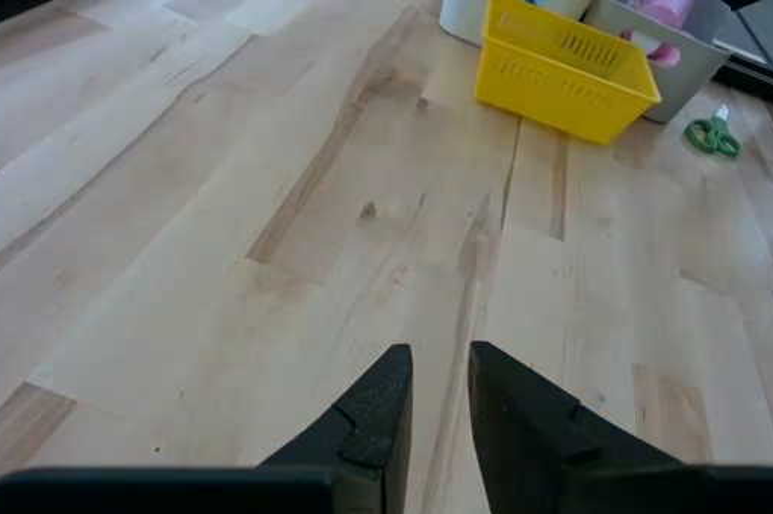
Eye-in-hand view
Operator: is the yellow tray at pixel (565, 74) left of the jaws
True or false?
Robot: False.
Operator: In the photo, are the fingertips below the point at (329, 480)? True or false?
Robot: False.
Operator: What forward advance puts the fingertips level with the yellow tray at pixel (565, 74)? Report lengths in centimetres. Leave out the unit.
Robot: 31.7
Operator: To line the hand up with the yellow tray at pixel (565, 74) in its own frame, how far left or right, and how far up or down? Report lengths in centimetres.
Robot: 12.1 right, then 7.4 up
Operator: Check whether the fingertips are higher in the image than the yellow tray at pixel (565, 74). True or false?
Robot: False.
